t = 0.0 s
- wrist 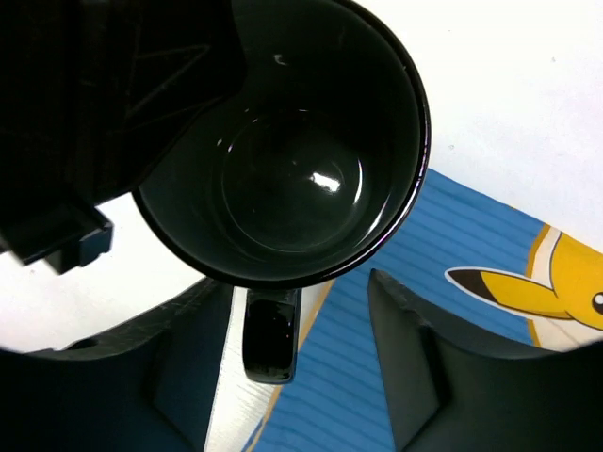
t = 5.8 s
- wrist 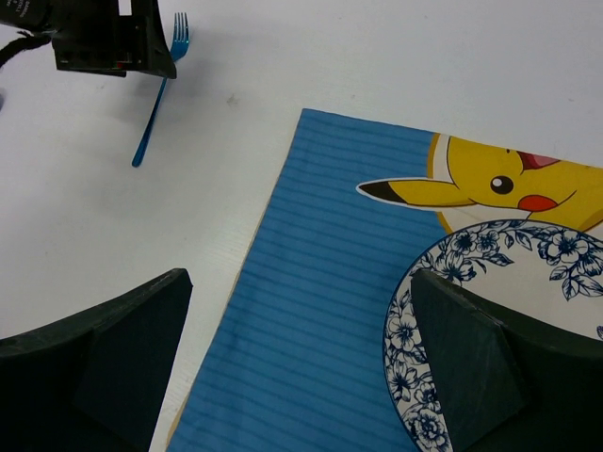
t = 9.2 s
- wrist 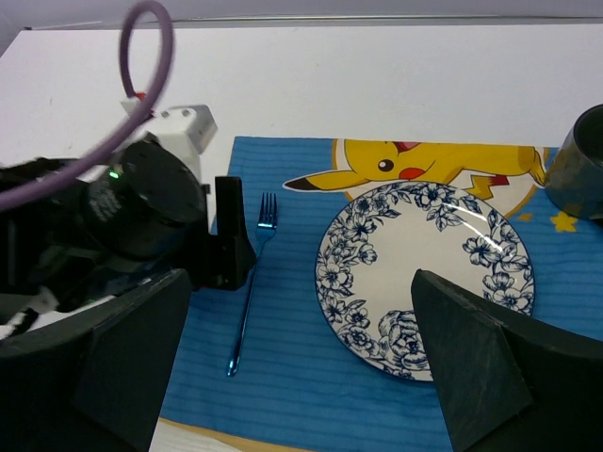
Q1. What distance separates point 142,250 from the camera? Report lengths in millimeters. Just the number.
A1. 210

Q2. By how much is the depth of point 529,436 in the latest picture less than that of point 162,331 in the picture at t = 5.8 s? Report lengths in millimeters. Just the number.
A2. 49

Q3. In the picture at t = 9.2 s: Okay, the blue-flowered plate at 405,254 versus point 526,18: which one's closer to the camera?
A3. blue-flowered plate at 405,254

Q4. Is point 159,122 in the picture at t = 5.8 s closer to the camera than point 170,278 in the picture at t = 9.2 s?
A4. no

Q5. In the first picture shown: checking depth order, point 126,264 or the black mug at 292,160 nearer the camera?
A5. black mug at 292,160

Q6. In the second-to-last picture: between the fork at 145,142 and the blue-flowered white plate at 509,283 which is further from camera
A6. fork

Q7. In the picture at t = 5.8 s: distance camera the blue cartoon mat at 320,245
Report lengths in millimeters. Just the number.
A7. 352

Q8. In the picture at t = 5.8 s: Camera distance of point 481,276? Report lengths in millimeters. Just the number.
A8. 311

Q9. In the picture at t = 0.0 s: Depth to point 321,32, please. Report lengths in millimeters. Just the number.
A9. 121

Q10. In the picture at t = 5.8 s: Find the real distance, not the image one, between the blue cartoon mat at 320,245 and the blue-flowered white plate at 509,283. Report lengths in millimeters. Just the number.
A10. 163

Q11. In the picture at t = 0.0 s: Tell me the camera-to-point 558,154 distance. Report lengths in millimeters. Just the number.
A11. 324

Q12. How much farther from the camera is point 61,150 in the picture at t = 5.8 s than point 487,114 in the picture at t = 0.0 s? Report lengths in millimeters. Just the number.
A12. 131

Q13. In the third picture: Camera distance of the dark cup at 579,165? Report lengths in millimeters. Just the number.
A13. 347

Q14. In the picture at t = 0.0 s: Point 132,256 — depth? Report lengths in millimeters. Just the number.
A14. 321

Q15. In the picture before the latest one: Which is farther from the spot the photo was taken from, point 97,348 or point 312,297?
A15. point 312,297

